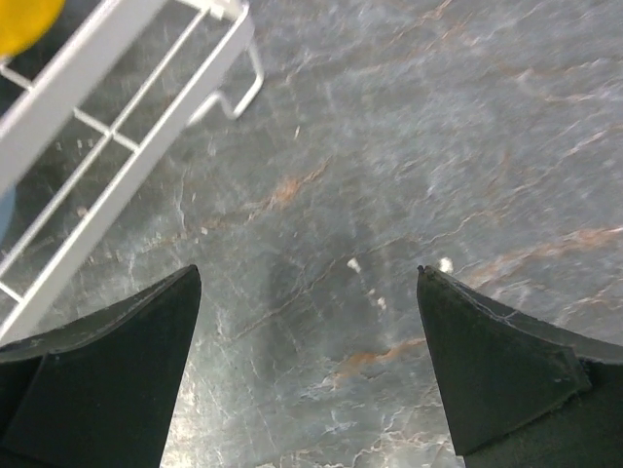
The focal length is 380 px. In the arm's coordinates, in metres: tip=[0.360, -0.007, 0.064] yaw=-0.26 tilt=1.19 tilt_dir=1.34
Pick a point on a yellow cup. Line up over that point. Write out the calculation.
Yellow cup: at (26, 19)
Where the gripper would land: (314, 297)
Offset right in the image ≈ -0.149 m
Offset up in the image ≈ 0.138 m
Image right, in the arm's axes = (cos(yaw), sin(yaw)) = (cos(-0.26), sin(-0.26)) = (0.966, -0.257)
Image up, in the arm's axes = (-sin(yaw), cos(yaw)) = (0.257, 0.966)
Move = offset right * image right + offset up * image up = -0.149 * (0.966, -0.257) + 0.138 * (0.257, 0.966) = (-0.108, 0.172) m
New position = tip + move = (0.360, -0.007) + (-0.108, 0.172) = (0.252, 0.165) m
Length of the move = sqrt((-0.108)^2 + 0.172^2) = 0.203 m
Lined up already (within 0.02 m)? 0.203 >= 0.02, so no
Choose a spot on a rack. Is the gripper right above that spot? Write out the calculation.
Rack: at (51, 97)
Where the gripper would land: (314, 297)
Offset right in the image ≈ -0.092 m
Offset up in the image ≈ 0.060 m
Image right, in the arm's axes = (cos(yaw), sin(yaw)) = (cos(-0.26), sin(-0.26)) = (0.966, -0.257)
Image up, in the arm's axes = (-sin(yaw), cos(yaw)) = (0.257, 0.966)
Move = offset right * image right + offset up * image up = -0.092 * (0.966, -0.257) + 0.060 * (0.257, 0.966) = (-0.073, 0.082) m
New position = tip + move = (0.360, -0.007) + (-0.073, 0.082) = (0.287, 0.075) m
Length of the move = sqrt((-0.073)^2 + 0.082^2) = 0.110 m
Lined up (within 0.02 m)? 0.110 >= 0.02, so no
